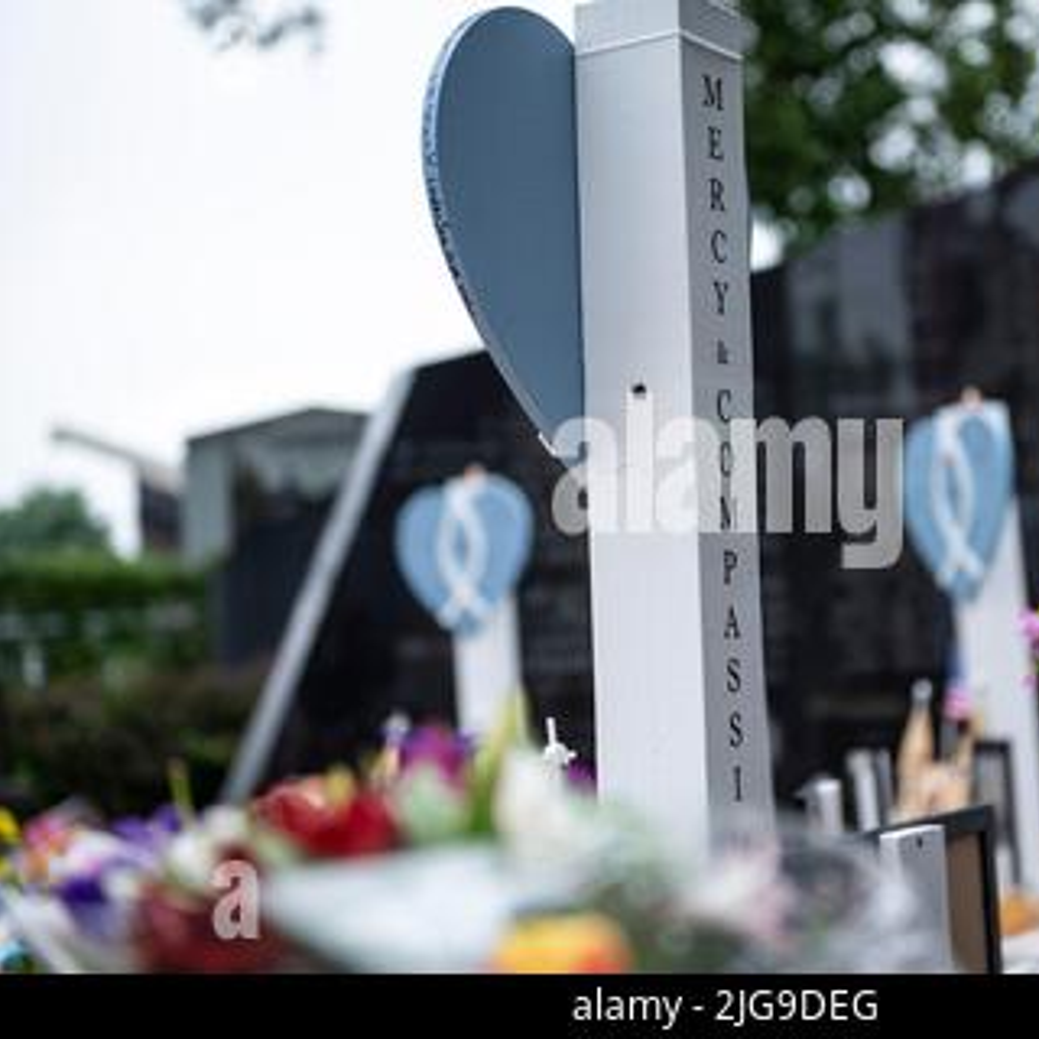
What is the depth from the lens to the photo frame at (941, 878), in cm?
280.9
